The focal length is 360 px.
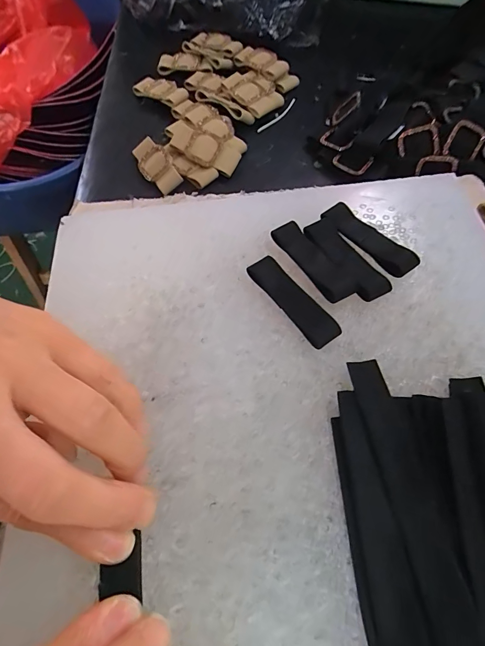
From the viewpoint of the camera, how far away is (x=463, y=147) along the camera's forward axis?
281 millimetres

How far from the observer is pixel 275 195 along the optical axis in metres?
0.238

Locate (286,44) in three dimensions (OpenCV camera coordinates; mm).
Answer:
(50, -319, 413)

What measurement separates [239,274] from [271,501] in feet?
0.380

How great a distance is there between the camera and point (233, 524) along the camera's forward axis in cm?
14.5

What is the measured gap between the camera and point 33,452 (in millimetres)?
112

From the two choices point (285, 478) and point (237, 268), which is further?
point (237, 268)

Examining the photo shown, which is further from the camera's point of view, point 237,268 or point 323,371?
point 237,268

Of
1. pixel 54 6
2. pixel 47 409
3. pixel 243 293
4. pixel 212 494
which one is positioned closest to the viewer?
pixel 47 409

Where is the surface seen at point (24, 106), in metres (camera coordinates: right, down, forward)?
(-0.249, -0.247, 0.412)

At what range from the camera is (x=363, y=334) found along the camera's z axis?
0.183 m

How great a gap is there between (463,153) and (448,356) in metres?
0.195

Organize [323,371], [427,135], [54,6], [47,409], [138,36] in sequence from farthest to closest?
[54,6]
[138,36]
[427,135]
[323,371]
[47,409]

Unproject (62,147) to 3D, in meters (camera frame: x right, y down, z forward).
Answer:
(-0.226, -0.220, 0.452)

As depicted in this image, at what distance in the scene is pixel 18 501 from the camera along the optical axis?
109 millimetres

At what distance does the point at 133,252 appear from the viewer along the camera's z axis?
21.4 cm

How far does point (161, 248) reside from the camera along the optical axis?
21.7cm

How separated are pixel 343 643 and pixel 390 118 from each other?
0.341 meters

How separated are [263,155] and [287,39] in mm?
188

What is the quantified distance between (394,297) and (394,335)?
0.077ft

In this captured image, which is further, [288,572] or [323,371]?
[323,371]

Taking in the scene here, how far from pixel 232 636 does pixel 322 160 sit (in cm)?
31.7

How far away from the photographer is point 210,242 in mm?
218
